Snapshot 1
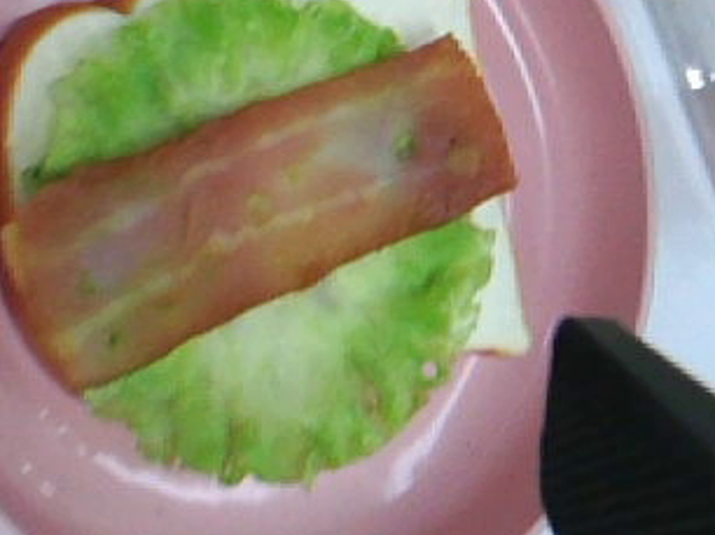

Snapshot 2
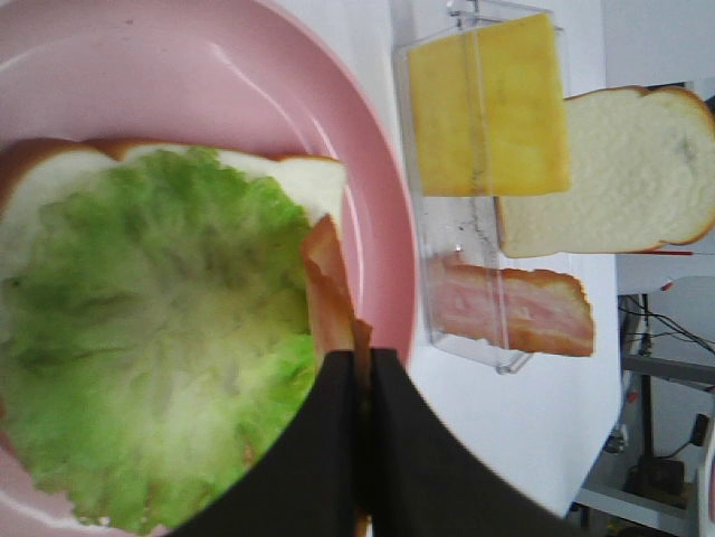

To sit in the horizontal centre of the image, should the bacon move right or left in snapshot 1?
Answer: right
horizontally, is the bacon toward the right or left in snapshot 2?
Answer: right
